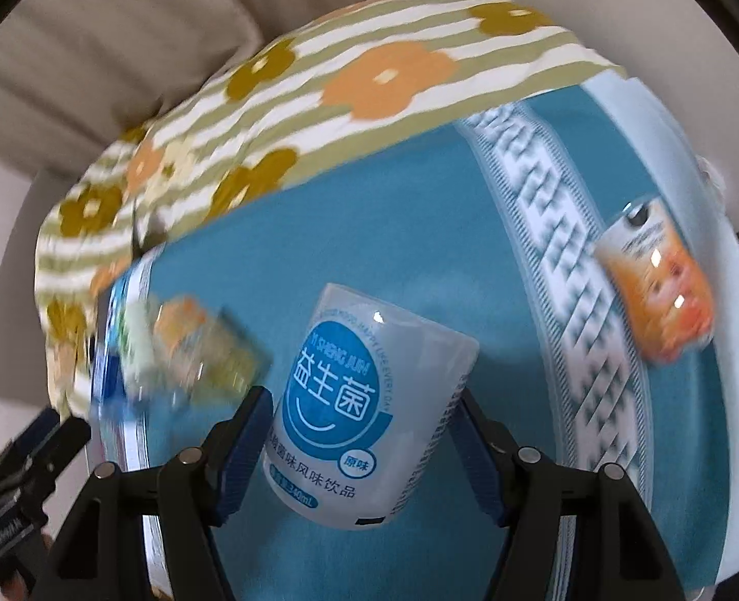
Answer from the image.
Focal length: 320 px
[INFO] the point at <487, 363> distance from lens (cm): 18
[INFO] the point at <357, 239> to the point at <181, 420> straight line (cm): 23
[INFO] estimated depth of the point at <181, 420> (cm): 25
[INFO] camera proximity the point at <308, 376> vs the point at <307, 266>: point at <308, 376>
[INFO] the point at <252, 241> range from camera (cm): 27
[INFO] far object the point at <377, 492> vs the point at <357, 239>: point at <357, 239>
